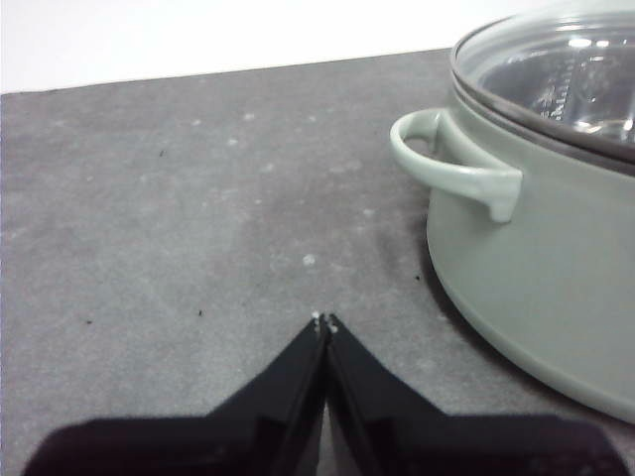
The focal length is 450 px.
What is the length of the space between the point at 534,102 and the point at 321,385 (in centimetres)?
26.1

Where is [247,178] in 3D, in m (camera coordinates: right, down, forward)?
(-0.074, -0.057, 0.433)

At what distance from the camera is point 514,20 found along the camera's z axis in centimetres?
28.0

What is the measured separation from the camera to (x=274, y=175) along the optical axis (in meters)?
0.436

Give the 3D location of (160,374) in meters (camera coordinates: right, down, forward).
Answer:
(-0.094, 0.078, 0.259)

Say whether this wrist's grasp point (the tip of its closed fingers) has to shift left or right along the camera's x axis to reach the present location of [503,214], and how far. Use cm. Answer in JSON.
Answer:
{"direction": "right", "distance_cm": 7.4}

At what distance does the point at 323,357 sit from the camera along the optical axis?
0.365 feet

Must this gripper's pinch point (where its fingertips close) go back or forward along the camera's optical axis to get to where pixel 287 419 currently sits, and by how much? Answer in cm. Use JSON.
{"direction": "back", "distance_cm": 5.5}

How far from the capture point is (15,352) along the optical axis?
0.916ft

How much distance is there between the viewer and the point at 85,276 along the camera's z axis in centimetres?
33.2

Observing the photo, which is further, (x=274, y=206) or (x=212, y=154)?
(x=212, y=154)

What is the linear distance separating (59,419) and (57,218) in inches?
8.48

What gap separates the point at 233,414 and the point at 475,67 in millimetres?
236

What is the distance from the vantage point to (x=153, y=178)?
446 mm

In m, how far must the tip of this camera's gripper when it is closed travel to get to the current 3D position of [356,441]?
0.053

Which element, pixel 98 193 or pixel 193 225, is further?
pixel 98 193

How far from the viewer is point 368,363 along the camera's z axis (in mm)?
99

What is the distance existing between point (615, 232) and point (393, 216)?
0.708ft

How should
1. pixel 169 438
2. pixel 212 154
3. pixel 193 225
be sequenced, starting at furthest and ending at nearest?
1. pixel 212 154
2. pixel 193 225
3. pixel 169 438

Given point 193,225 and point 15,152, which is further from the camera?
point 15,152

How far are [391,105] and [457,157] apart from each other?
1.216 feet

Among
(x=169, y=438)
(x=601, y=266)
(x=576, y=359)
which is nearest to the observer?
(x=169, y=438)

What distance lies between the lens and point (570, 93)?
30.0 centimetres

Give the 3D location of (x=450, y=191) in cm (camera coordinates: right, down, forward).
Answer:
(5.2, -1.9, 18.7)

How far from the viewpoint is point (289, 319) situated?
286 mm

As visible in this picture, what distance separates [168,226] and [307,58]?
45.5cm

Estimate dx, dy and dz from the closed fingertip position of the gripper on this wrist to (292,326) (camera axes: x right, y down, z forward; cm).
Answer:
(-2.0, 2.8, 14.9)
